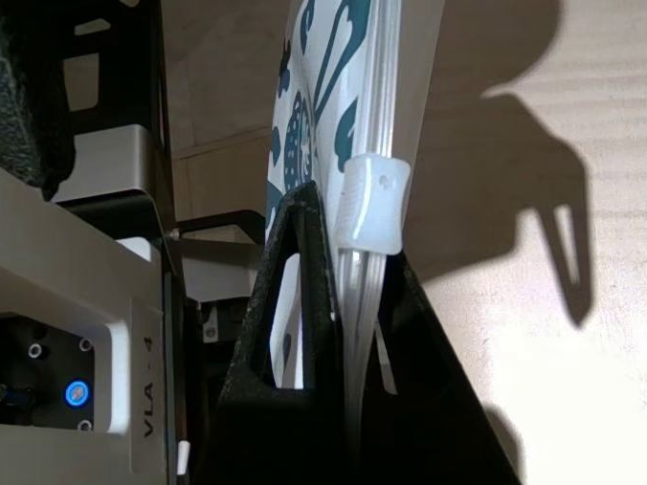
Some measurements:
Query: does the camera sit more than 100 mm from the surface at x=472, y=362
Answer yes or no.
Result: Yes.
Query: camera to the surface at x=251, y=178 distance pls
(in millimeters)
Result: The surface at x=251, y=178 sits 1154 mm from the camera.
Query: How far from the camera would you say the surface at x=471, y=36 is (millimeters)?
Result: The surface at x=471, y=36 lies at roughly 297 mm from the camera.
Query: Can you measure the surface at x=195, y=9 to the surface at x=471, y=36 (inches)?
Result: A straight line from the surface at x=195, y=9 to the surface at x=471, y=36 would be 45 in long.
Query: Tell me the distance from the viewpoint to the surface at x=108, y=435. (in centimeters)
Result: From the lens, the surface at x=108, y=435 is about 31 cm away.
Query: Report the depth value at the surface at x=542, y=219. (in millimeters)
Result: The depth of the surface at x=542, y=219 is 264 mm.
